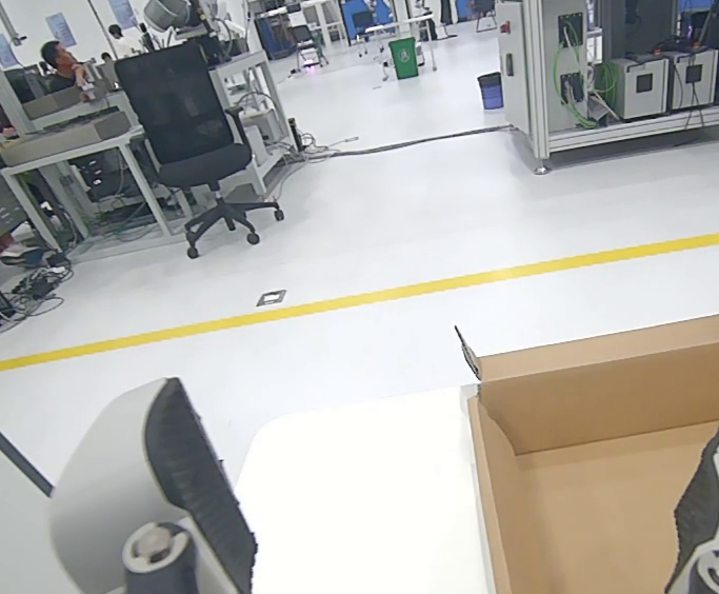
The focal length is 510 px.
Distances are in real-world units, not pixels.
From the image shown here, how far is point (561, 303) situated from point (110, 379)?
1.881 m

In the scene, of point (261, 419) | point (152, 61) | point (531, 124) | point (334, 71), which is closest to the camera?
point (261, 419)

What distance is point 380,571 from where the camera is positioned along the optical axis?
1.073 feet

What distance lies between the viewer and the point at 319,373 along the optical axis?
73.82 inches

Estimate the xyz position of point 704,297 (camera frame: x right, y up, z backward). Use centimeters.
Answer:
(120.7, 2.2, -162.8)

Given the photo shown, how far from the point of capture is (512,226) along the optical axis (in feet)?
8.177

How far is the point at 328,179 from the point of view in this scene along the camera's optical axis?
3.890m

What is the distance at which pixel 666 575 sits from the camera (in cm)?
25.0

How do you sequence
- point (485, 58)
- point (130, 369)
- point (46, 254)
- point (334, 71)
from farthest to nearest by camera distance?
point (334, 71) → point (485, 58) → point (46, 254) → point (130, 369)

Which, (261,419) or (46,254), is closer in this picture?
(261,419)

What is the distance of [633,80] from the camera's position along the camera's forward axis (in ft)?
9.053

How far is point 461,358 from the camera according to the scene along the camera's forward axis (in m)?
1.705

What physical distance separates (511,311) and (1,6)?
4.809 meters

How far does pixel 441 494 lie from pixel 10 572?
46.1cm

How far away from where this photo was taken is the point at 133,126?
354.2 centimetres

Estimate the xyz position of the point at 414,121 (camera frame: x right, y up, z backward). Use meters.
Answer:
(0.474, 1.453, -4.554)

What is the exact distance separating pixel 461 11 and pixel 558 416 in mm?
7219

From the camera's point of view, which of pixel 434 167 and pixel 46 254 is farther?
pixel 46 254

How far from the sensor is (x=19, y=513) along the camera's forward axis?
0.539 metres

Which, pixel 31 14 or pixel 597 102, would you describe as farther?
pixel 31 14

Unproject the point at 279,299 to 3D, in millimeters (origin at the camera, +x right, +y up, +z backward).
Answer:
(-364, -19, -2467)

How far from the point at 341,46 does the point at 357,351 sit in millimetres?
6006

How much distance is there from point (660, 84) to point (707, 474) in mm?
3326
